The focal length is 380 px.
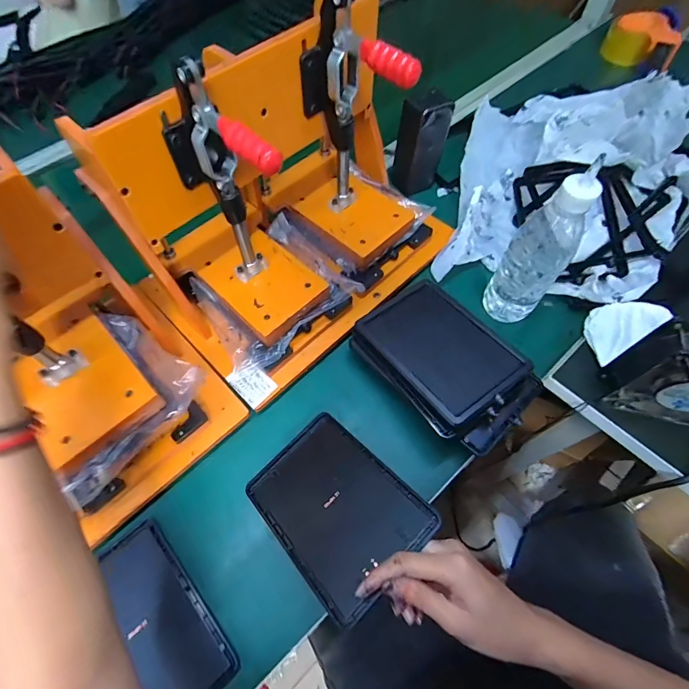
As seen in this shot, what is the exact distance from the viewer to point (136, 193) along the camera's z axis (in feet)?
1.085

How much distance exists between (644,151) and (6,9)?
2.426 metres

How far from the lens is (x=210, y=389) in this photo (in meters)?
0.421

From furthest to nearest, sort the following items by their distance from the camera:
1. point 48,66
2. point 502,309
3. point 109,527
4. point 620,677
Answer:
1. point 48,66
2. point 502,309
3. point 109,527
4. point 620,677

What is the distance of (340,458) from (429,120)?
45.6 cm

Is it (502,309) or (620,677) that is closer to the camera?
(620,677)

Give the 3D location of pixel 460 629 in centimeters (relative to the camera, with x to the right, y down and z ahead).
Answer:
(8.4, 20.9, 27.3)

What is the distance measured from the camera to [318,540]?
1.302ft

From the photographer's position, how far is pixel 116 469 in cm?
32.8

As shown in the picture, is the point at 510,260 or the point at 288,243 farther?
the point at 288,243

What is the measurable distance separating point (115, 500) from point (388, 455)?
0.289 meters

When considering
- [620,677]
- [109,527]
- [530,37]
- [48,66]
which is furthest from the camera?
[530,37]

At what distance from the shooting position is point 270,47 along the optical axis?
371 mm

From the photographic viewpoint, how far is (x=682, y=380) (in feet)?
1.192

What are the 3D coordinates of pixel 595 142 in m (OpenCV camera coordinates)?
(0.339, -0.273, 0.547)

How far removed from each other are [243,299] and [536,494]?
1062mm

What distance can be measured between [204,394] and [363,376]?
0.615ft

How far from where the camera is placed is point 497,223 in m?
0.573

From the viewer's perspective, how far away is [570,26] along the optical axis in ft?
3.056

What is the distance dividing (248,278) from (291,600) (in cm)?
35.0

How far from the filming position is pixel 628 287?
49.9 cm

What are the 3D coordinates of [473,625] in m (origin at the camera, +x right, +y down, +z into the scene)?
(0.093, 0.205, 0.272)

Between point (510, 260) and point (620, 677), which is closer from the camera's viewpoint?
point (620, 677)
